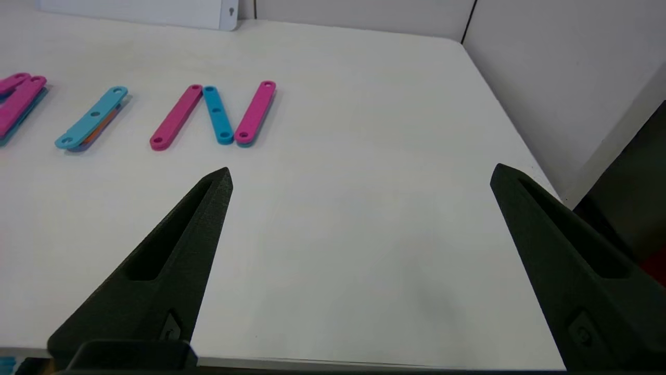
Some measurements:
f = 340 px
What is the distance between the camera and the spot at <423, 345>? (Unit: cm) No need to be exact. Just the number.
22
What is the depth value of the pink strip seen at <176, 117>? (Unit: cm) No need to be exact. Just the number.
37
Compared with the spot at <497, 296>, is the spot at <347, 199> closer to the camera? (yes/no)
No
